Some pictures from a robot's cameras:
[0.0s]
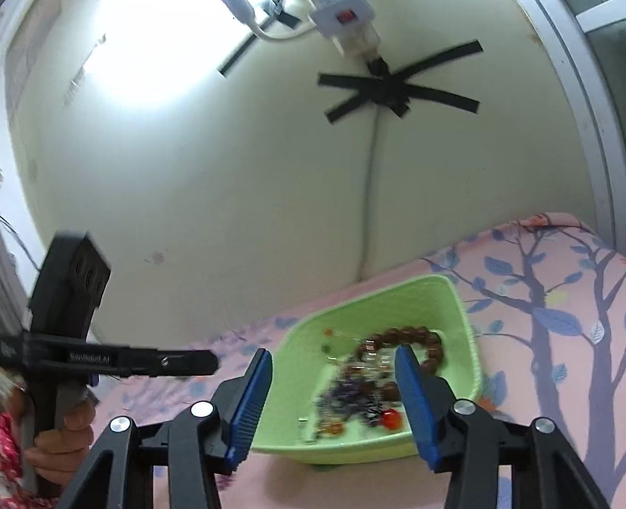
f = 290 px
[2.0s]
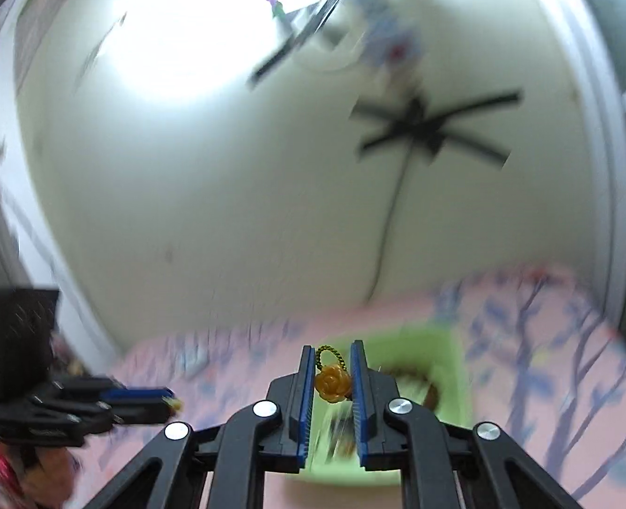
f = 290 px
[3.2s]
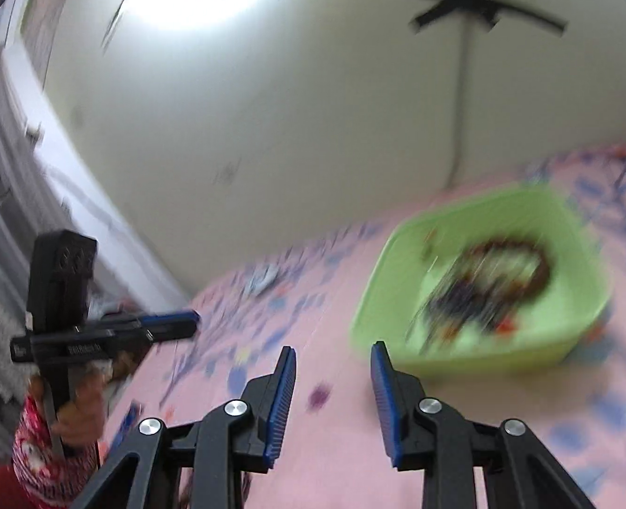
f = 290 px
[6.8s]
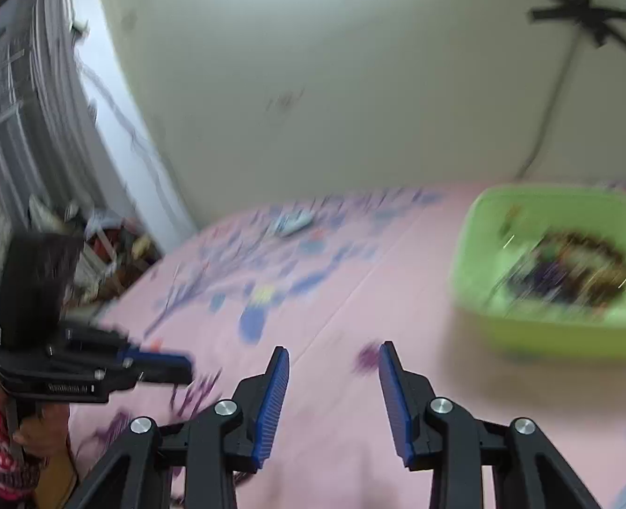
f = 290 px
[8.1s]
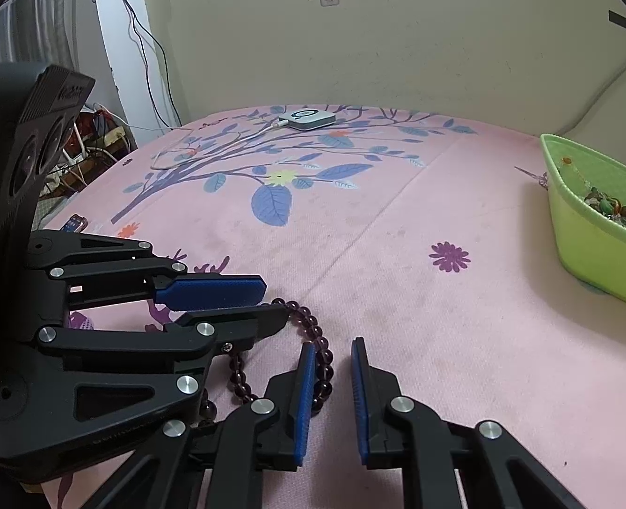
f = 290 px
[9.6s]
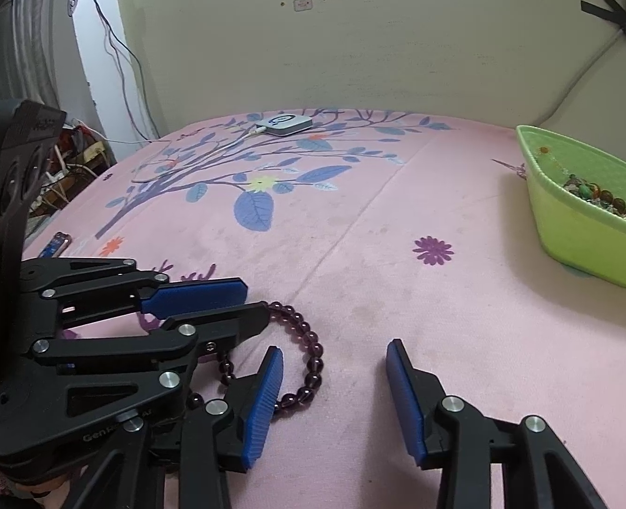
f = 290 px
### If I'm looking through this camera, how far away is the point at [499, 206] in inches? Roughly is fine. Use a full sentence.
In camera coordinates, the point at [499, 206] has a depth of 8 inches.

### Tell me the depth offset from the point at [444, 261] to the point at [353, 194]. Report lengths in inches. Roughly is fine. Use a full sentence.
The extra depth of the point at [353, 194] over the point at [444, 261] is 3 inches.

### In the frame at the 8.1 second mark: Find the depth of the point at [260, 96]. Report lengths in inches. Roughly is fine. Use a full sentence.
By my estimate, the point at [260, 96] is 22 inches from the camera.

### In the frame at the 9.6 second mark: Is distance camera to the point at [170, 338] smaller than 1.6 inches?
No.

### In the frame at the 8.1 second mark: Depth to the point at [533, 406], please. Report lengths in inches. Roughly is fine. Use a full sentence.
The range from the camera to the point at [533, 406] is 3 inches.

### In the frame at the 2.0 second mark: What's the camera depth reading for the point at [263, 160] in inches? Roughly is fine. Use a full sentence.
From the lens, the point at [263, 160] is about 16 inches away.

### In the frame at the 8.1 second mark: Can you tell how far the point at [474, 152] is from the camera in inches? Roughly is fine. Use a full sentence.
The point at [474, 152] lies at roughly 11 inches from the camera.

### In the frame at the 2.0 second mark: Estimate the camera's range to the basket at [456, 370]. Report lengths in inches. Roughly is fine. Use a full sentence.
The basket at [456, 370] lies at roughly 9 inches from the camera.

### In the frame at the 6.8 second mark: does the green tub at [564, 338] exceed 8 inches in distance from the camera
No.

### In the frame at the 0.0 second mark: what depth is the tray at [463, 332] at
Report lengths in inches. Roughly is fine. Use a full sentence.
The tray at [463, 332] appears at a camera distance of 7 inches.

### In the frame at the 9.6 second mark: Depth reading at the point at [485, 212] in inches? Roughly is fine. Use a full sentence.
The point at [485, 212] sits 8 inches from the camera.

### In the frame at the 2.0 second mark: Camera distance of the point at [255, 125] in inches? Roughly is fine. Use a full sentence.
The camera is separated from the point at [255, 125] by 15 inches.

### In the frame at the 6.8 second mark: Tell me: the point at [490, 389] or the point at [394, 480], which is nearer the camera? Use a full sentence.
Looking at the point at [490, 389] and the point at [394, 480], the camera sits closer to the point at [394, 480].

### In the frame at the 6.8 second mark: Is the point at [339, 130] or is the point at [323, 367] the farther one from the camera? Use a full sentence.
From the camera's viewpoint, the farther of the point at [339, 130] and the point at [323, 367] is the point at [339, 130].

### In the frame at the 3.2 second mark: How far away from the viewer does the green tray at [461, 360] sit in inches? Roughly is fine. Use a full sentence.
The distance from the camera to the green tray at [461, 360] is 5 inches.

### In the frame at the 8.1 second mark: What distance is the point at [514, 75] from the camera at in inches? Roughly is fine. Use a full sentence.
The point at [514, 75] is at a depth of 10 inches.

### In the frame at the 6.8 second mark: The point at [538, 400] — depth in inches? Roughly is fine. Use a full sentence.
The z-distance from the camera to the point at [538, 400] is 4 inches.

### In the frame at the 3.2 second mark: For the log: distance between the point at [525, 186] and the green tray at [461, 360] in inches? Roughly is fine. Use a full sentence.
The green tray at [461, 360] lies at a distance from the point at [525, 186] of about 7 inches.

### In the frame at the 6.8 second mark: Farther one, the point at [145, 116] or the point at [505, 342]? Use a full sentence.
Of the two, the point at [145, 116] and the point at [505, 342], the farther is the point at [145, 116].

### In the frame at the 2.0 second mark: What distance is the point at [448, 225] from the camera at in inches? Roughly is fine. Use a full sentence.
The distance from the camera to the point at [448, 225] is 14 inches.

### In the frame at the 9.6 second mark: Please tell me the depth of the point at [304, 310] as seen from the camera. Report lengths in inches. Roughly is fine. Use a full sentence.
The point at [304, 310] lies at roughly 6 inches from the camera.

